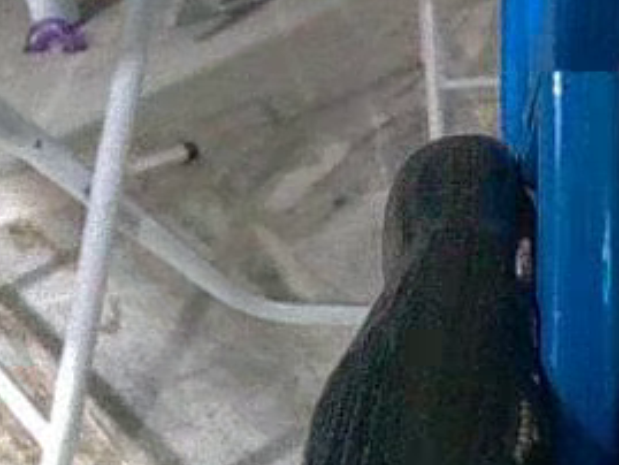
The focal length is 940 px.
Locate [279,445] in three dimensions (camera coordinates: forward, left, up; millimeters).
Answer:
(1013, 26, -218)

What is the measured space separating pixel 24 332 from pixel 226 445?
1.022ft

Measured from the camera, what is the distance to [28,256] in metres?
1.287

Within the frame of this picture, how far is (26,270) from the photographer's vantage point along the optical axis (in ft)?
4.163

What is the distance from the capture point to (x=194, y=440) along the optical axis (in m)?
1.036

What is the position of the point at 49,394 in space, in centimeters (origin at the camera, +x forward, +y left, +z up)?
(111.2, 27.5, -17.4)

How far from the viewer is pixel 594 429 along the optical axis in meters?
0.062

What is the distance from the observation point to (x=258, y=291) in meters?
1.188

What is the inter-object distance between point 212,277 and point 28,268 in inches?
16.59

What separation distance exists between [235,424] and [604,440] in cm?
100.2

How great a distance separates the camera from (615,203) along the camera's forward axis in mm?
63

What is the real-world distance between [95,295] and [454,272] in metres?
0.758

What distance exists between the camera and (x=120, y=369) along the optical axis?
1.122 metres

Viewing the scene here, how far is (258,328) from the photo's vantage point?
3.736 ft

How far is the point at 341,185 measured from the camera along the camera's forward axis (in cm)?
131.9

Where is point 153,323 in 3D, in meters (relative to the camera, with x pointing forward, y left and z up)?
(1.170, 0.177, -0.105)
